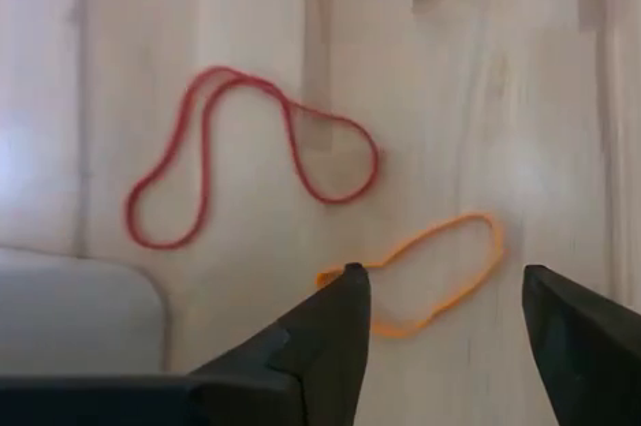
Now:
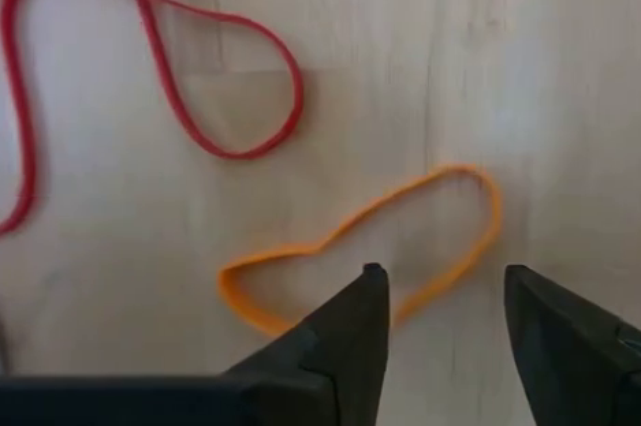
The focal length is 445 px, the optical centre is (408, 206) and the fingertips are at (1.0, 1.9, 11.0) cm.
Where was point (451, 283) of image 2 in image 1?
[467, 294]
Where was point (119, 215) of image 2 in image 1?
[254, 238]
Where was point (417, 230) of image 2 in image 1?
[446, 255]
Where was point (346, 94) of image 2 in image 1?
[405, 167]
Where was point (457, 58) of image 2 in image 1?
[476, 146]
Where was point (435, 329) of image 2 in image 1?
[454, 328]
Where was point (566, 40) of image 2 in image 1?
[547, 137]
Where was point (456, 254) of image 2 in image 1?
[472, 274]
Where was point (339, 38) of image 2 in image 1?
[403, 132]
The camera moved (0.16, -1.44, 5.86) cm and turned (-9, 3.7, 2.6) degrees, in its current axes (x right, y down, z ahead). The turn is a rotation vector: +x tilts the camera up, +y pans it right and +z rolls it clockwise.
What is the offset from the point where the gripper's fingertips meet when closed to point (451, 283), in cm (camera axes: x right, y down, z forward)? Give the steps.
In image 1: (467, 294)
Lens distortion: small
With the camera's turn undone = (467, 294) rotated by (9, -3.7, -2.6) degrees = (439, 221)
Parallax in y = 221 - 283 = -62 px
Pixels from centre = 221 - 206 = 15 px
Depth = (focal length * move down - pixels from centre * move ahead) / parallax = (445 * (-1.44) - 15 * 5.86) / (-62) = (-640.8 - 87.9) / (-62) = -728.7 / (-62) = 11.8 cm
Right of the camera = (x - centre x) * depth / focal length = (451 - 408) * 11.8 / 445 = 1.1 cm
Down from the camera = (y - centre y) * depth / focal length = (283 - 206) * 11.8 / 445 = 2.0 cm
Offset = (right, down, depth) - fingertips = (1.1, 2.0, 11.8) - (1.0, 1.9, 11.0) = (0.1, 0.1, 0.8) cm
Between the fingers? maybe
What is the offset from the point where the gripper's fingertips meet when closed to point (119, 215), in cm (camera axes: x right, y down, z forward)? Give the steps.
In image 1: (254, 238)
Lens distortion: small
With the camera's turn undone = (254, 238) rotated by (9, -3.7, -2.6) degrees = (221, 176)
Parallax in x = 221 - 119 = 102 px
Pixels from centre = 221 - 408 = -187 px
Depth = (focal length * move right - pixels from centre * move ahead) / parallax = (445 * 0.16 - (-187) * 5.86) / 102 = (71.2 - (-1095.82)) / 102 = 1167.02 / 102 = 11.4 cm
Right of the camera = (x - centre x) * depth / focal length = (119 - 408) * 11.4 / 445 = -7.4 cm
Down from the camera = (y - centre y) * depth / focal length = (215 - 206) * 11.4 / 445 = 0.2 cm
Offset = (right, down, depth) - fingertips = (-7.4, 0.2, 11.4) - (1.0, 1.9, 11.0) = (-8.4, -1.7, 0.4) cm
Between the fingers? no
